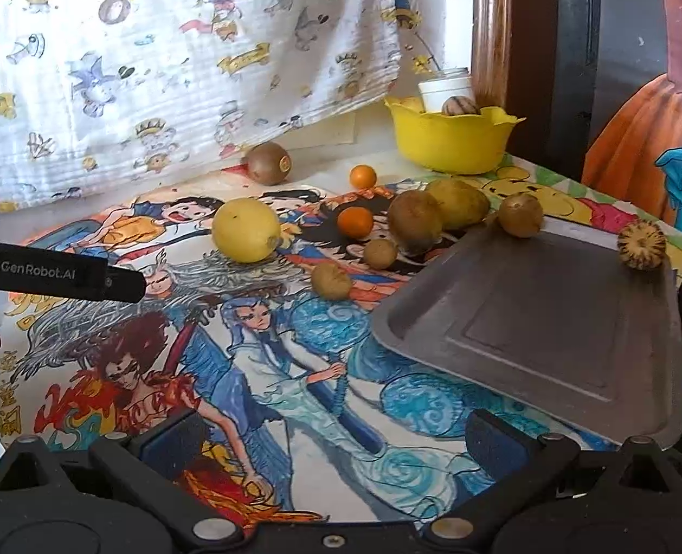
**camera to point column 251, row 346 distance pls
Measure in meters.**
around 0.239 meters

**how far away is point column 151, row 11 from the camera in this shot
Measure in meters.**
around 0.334 meters

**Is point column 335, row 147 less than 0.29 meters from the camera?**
no

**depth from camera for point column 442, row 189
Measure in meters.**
around 0.382 meters

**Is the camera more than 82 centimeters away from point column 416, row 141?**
no

